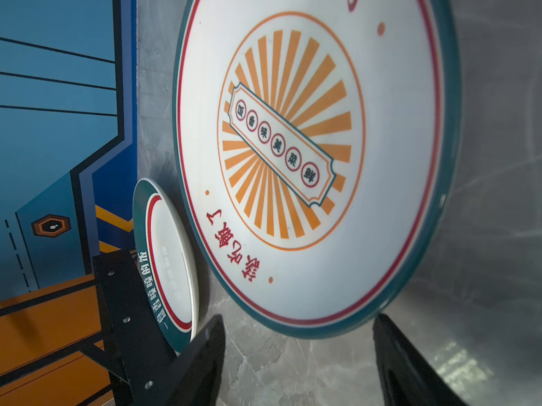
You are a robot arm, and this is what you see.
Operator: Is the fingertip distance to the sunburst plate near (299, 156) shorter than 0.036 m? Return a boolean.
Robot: false
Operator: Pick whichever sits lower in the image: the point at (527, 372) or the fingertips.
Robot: the point at (527, 372)
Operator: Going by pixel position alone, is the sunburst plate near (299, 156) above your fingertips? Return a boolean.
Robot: true
